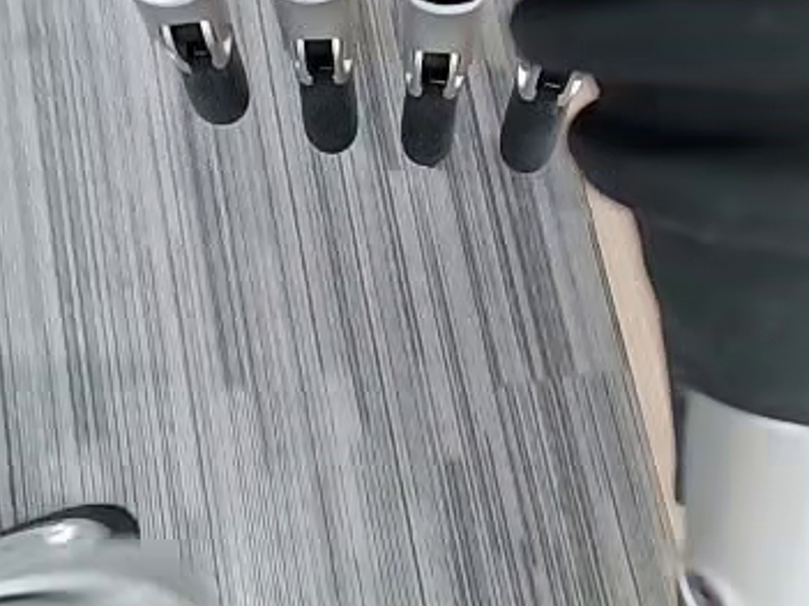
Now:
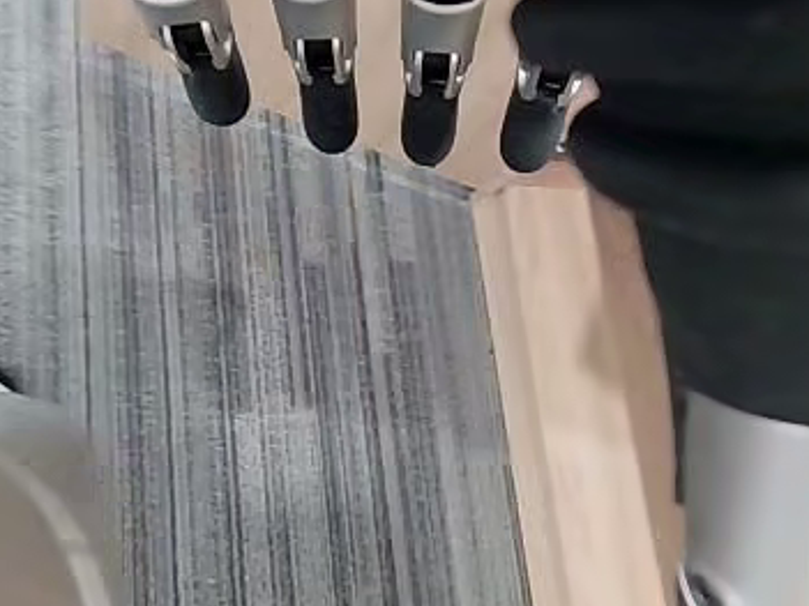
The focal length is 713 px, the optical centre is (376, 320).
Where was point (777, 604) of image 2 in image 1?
on the gripper
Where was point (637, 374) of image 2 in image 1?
hidden
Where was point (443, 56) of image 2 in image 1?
on the gripper
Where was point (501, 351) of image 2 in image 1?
hidden
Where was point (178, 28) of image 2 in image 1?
on the gripper
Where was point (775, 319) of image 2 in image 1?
on the gripper
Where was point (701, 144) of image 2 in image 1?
on the gripper
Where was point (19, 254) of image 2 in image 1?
hidden
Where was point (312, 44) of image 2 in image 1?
on the gripper
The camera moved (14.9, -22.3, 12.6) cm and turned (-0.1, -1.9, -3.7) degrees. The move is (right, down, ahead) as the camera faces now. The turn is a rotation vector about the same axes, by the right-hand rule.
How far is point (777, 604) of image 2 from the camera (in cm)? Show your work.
In image 1: it moves with the camera, so can't triangulate
Depth by eye ~ 6.9 cm
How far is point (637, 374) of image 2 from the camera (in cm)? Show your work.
In image 1: hidden, so can't triangulate
Depth by eye ~ 63.9 cm
